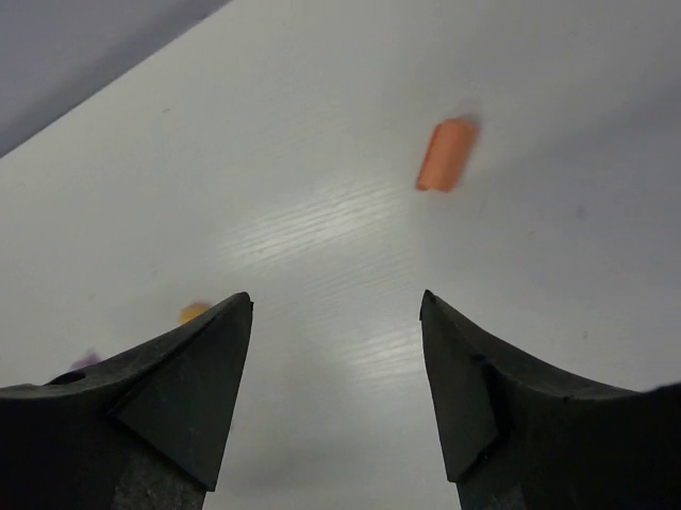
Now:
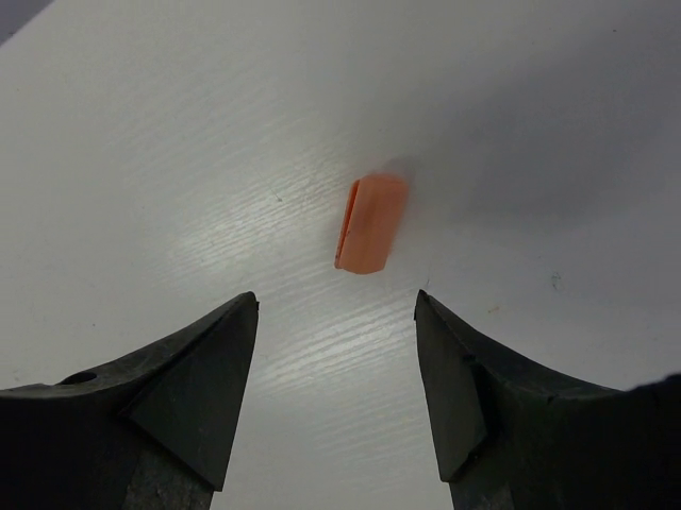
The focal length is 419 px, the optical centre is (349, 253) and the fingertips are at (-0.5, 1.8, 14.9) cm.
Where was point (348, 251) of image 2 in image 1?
[430, 172]
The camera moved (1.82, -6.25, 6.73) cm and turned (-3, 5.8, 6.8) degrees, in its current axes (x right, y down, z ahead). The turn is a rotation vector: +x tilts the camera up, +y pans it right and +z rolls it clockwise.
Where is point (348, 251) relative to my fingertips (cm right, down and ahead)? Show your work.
In image 1: (430, 172)
Lens distortion: small
Corrected for the turn = (430, 172) rotated by (3, -5.8, -6.8) degrees = (376, 144)
Shift in y = 144 - 251 = -107 px
Pixels from centre = 144 - 253 = -109 px
Depth = (focal length * move down - pixels from centre * move ahead) / shift = (419 * (-6.25) - (-109) * 6.73) / (-107) = (-2618.75 - (-733.57)) / (-107) = -1885.18 / (-107) = 17.6 cm
Right of the camera = (x - centre x) * depth / focal length = (348 - 349) * 17.6 / 419 = 0.0 cm
Down from the camera = (y - centre y) * depth / focal length = (251 - 253) * 17.6 / 419 = -0.1 cm
Offset = (right, down, depth) - fingertips = (0.0, -0.1, 17.6) - (-0.5, 1.8, 14.9) = (0.5, -1.9, 2.7) cm
Would the fingertips close on that exact spot? no
